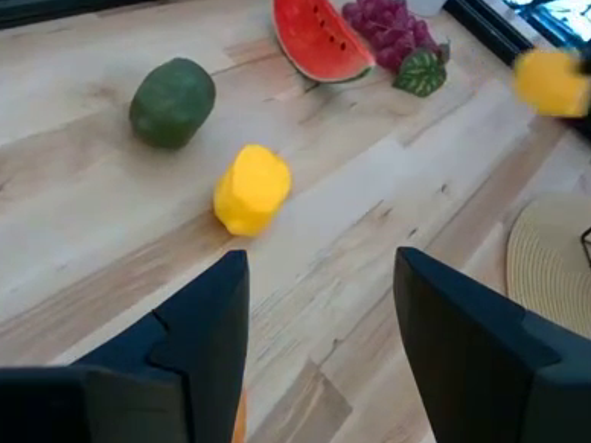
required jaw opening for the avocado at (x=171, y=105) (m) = 0.046
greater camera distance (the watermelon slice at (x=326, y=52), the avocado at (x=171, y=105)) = watermelon slice
